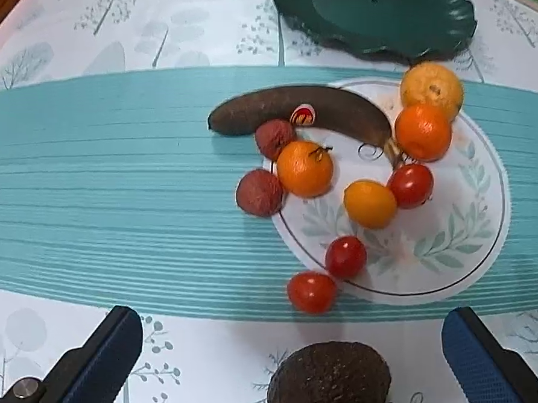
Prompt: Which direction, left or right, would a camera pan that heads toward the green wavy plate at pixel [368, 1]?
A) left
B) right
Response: B)

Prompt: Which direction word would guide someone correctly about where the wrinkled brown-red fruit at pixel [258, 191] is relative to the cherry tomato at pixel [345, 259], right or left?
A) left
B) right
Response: A)

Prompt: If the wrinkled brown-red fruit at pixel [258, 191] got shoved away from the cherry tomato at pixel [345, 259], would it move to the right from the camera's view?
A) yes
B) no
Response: B)

